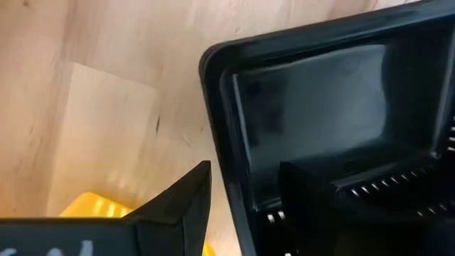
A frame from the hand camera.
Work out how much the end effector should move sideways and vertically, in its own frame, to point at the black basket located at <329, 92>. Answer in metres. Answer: Right 0.048m, up 0.029m
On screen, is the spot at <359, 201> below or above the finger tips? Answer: Below
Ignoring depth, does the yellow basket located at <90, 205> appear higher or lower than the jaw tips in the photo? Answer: Lower
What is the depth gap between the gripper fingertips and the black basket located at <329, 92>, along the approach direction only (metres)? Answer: Roughly 0.035m
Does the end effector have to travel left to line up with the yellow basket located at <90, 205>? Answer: Yes
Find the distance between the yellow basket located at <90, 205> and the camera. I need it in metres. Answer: Roughly 0.121m
